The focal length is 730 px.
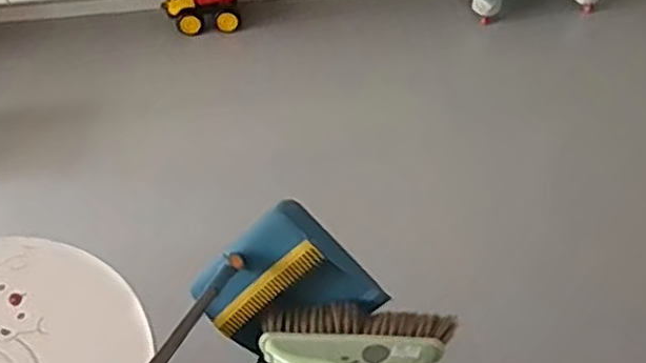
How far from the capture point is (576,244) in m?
2.196

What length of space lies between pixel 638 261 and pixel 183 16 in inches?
61.95

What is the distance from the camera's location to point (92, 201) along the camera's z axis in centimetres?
212.7

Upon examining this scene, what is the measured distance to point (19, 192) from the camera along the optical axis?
2.076 meters

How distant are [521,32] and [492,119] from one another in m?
0.291

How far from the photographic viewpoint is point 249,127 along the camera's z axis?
220.8 cm

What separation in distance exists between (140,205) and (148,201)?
0.027m

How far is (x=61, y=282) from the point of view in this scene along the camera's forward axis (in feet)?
3.722

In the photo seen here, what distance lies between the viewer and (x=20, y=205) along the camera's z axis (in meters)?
2.063

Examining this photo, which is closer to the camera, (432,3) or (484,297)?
(484,297)

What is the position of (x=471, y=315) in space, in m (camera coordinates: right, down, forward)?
(0.416, 0.373, 2.031)

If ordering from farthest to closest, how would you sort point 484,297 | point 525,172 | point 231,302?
point 525,172 → point 484,297 → point 231,302

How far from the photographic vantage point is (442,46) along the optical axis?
233.9cm

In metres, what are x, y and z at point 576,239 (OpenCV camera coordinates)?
(0.759, 0.174, 2.191)

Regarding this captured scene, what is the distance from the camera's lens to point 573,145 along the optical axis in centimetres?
227.2

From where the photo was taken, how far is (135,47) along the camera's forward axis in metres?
2.236

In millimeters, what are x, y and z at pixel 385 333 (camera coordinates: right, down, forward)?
(93, 224, 1074)

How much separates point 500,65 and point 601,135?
1.236 ft

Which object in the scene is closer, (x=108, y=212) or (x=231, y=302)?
(x=231, y=302)

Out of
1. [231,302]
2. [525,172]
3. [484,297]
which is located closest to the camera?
[231,302]

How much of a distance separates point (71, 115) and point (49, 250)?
108.5 centimetres

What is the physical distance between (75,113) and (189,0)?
0.479 m
